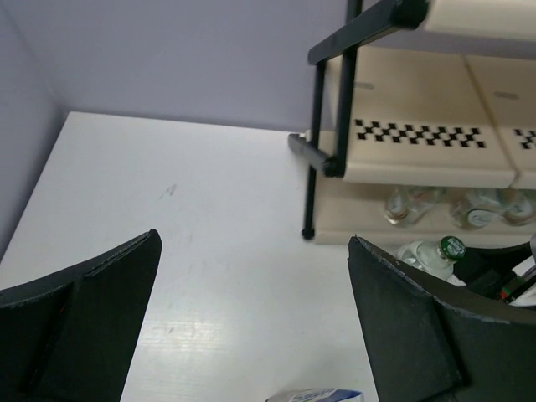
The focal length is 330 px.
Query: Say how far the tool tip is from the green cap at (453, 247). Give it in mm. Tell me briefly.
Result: The straight-line distance between the gripper tips and the green cap at (453, 247) is 303 mm.
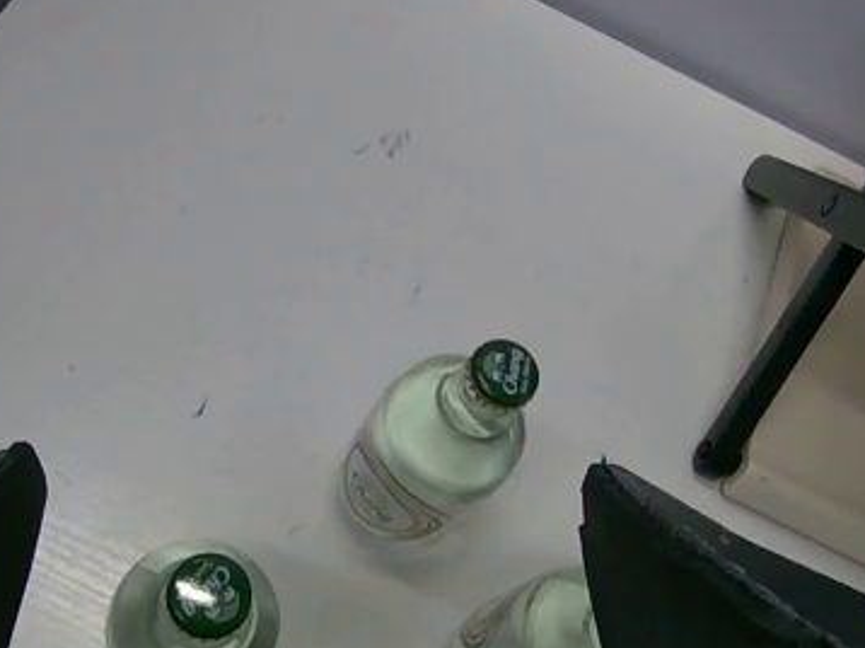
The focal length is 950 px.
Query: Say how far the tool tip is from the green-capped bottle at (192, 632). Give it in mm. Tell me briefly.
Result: The straight-line distance between the gripper tips and the green-capped bottle at (192, 632) is 164 mm.
